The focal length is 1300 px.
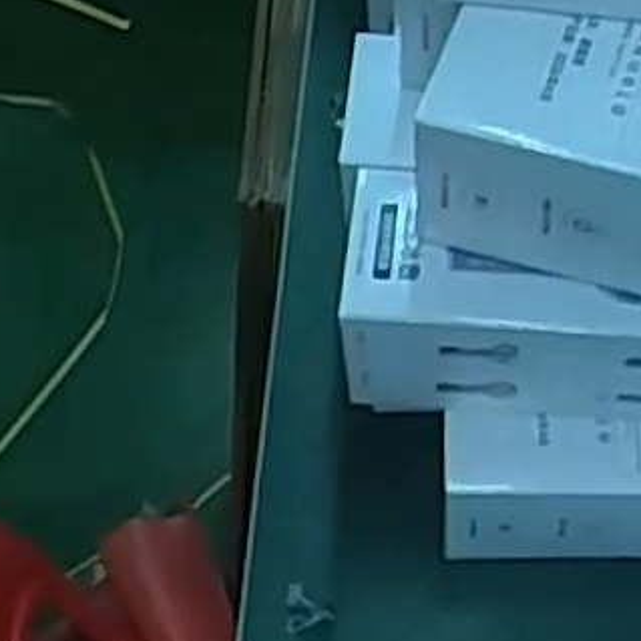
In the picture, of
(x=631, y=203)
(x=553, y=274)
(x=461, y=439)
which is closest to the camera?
(x=631, y=203)

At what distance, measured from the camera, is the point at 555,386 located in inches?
20.05

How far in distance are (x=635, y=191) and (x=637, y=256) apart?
0.03 m

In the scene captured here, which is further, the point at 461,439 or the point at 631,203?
the point at 461,439

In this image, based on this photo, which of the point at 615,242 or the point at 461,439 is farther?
the point at 461,439

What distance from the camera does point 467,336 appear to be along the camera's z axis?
0.49 metres

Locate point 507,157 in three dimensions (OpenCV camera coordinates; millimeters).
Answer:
(64, -55, 440)

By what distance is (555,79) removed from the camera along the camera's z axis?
44.7 centimetres

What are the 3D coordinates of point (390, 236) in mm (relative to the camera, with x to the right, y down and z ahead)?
(28, -33, 507)

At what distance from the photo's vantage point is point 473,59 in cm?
46.1

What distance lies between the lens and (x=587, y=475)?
0.52 meters

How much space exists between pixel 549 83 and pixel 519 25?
29 millimetres

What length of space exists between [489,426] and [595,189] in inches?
5.15

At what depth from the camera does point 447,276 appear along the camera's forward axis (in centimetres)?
49.3

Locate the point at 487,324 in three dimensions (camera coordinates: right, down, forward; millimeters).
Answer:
(62, 1, 481)

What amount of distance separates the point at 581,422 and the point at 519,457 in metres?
0.03

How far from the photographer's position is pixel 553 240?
1.528 ft

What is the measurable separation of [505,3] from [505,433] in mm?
173

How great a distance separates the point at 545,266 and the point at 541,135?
0.06 meters

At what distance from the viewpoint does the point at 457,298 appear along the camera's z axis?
48.4 cm

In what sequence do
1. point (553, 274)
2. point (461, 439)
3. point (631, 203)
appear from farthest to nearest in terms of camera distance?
point (461, 439) > point (553, 274) > point (631, 203)

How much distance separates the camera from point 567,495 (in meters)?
0.52
